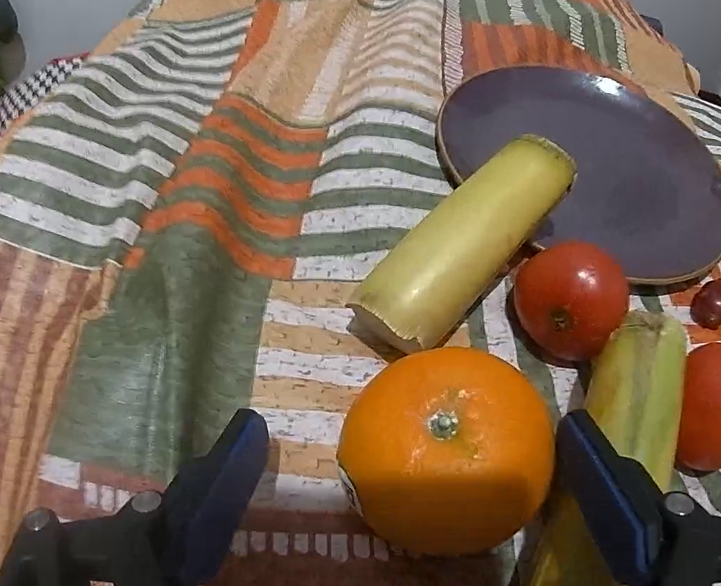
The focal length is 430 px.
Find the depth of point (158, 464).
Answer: 11.4 cm
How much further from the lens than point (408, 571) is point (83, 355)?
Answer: 3.4 cm
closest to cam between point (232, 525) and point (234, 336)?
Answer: point (232, 525)
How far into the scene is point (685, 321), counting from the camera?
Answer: 15.9 cm
